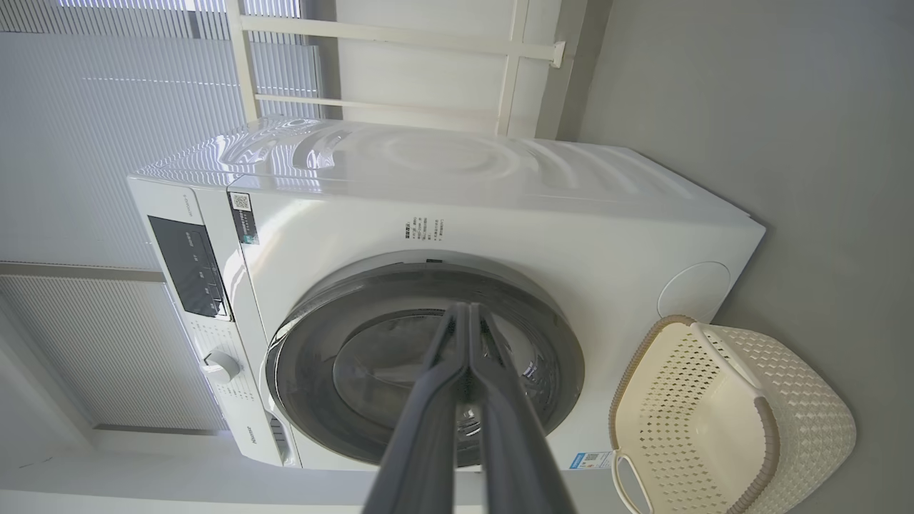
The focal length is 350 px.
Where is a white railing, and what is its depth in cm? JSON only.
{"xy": [509, 47], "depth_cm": 101.2}
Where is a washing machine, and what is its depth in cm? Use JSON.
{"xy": [334, 225], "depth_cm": 40.4}
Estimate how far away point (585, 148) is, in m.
0.69
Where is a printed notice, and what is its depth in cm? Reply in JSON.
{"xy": [423, 227], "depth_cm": 41.1}
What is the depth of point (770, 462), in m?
0.29
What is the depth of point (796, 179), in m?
0.42
